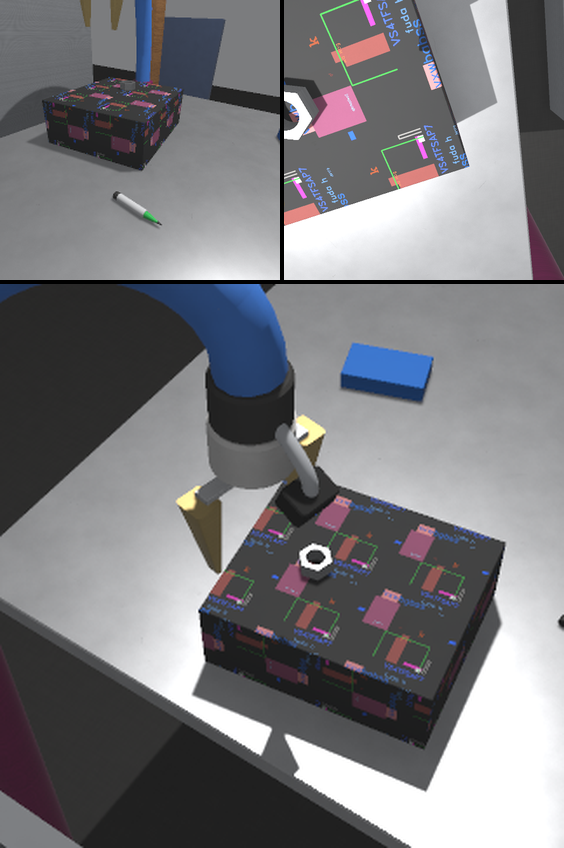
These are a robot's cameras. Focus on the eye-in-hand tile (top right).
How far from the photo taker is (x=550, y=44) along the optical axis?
1096 mm

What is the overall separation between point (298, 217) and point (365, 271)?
180 mm

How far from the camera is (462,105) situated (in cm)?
33.4

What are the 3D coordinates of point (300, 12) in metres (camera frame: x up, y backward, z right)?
(0.079, -0.210, -0.077)

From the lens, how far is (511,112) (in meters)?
0.34

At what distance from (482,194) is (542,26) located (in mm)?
917

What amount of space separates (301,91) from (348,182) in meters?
0.08

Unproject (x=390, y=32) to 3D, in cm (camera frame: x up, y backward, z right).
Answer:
(6.9, -21.5, -2.1)

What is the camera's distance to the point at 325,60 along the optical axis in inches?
8.70

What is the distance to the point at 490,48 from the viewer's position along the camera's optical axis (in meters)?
0.31

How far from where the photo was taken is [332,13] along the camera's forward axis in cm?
21.0

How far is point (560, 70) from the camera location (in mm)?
1053

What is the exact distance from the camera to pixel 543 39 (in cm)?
112.5

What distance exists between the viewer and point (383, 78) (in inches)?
8.89

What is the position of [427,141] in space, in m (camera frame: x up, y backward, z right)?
(-0.001, -0.244, 0.003)

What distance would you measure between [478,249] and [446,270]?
49mm
